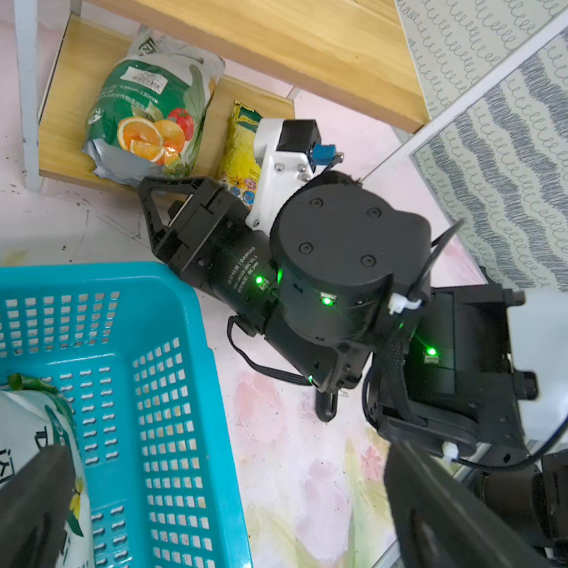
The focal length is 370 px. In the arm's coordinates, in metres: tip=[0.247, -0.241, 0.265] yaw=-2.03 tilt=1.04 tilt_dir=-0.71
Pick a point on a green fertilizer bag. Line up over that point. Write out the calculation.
Green fertilizer bag: at (146, 114)
Spot straight below the gripper: (110, 475)
Gap right in the picture ~ -0.021 m (measured in the arm's xy plane; from this camera angle, the point appears right of the landing spot)
Gap up in the picture ~ 0.254 m
Picture right, in the arm's axes = (cos(yaw), sin(yaw)) = (cos(-2.03), sin(-2.03)) = (-0.443, -0.896)
Picture up, in the arm's axes = (-sin(yaw), cos(yaw)) = (0.896, -0.443)
Move = gap right * picture right + gap up * picture up = -0.021 * (-0.443, -0.896) + 0.254 * (0.896, -0.443) = (0.237, -0.094) m
Goal = tip + move = (0.247, -0.241) + (0.237, -0.094) = (0.484, -0.335) m
Length of the move = sqrt(0.237**2 + (-0.094)**2) = 0.255 m
Lined up before moving (within 0.02 m)? 0.255 >= 0.02, so no
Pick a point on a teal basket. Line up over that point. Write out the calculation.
Teal basket: at (166, 296)
Spot straight below the gripper: (110, 475)
Gap right in the picture ~ 0.012 m
Gap up in the picture ~ 0.105 m
Picture right, in the arm's axes = (cos(yaw), sin(yaw)) = (cos(-2.03), sin(-2.03)) = (-0.443, -0.896)
Picture up, in the arm's axes = (-sin(yaw), cos(yaw)) = (0.896, -0.443)
Move = gap right * picture right + gap up * picture up = 0.012 * (-0.443, -0.896) + 0.105 * (0.896, -0.443) = (0.089, -0.057) m
Goal = tip + move = (0.247, -0.241) + (0.089, -0.057) = (0.336, -0.298) m
Length of the move = sqrt(0.089**2 + (-0.057)**2) = 0.106 m
Lined up before moving (within 0.02 m)? 0.106 >= 0.02, so no
